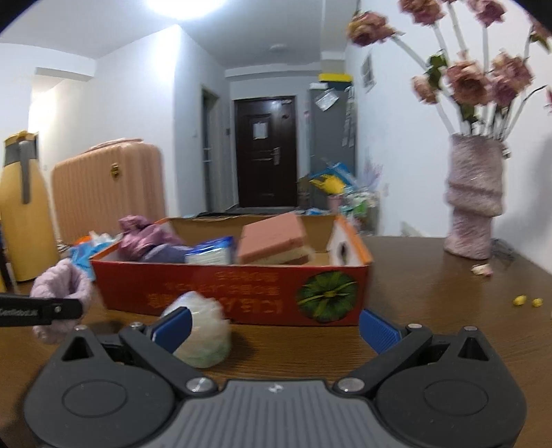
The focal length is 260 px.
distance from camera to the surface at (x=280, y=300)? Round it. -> 24 centimeters.
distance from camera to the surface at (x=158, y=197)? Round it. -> 56 centimeters.
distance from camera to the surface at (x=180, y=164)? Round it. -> 275 centimeters.
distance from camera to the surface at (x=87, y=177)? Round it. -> 46 centimeters.
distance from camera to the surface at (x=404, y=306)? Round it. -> 27 centimeters.
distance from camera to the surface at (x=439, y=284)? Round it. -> 32 centimeters.
